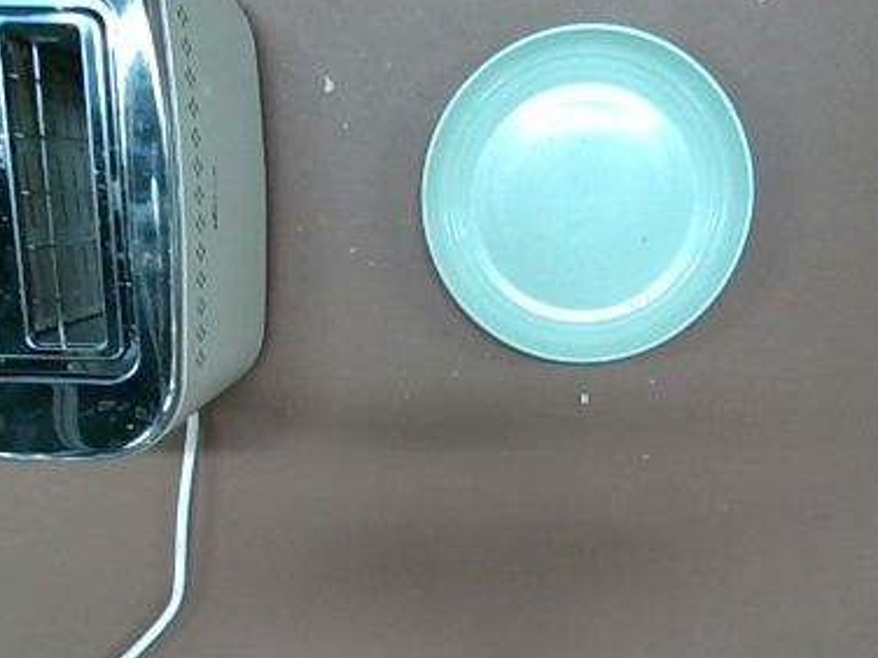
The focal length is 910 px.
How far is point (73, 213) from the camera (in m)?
0.440
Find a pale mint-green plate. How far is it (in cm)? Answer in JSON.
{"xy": [589, 162], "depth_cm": 55.5}
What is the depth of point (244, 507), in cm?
62.4
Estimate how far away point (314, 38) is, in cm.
54.5
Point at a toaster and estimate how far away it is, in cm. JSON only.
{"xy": [106, 61], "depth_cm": 38.0}
